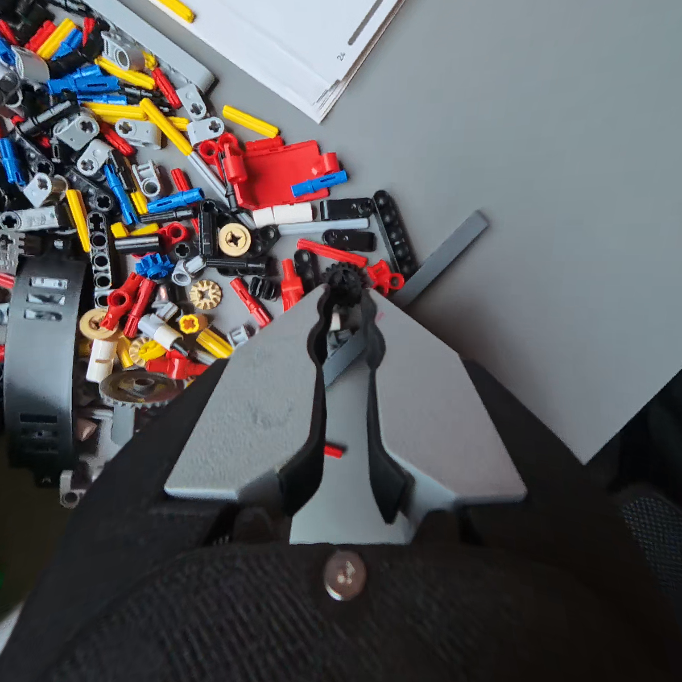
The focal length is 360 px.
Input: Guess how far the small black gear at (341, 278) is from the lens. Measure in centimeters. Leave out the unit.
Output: 15.6
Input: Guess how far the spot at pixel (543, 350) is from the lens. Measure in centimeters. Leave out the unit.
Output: 17.5
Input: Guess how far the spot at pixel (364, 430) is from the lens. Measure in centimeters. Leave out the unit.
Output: 17.1
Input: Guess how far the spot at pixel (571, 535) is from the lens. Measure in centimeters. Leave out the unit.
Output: 5.9
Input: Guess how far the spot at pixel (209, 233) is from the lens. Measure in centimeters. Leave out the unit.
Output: 14.1
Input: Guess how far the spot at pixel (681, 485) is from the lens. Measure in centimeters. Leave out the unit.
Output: 28.2
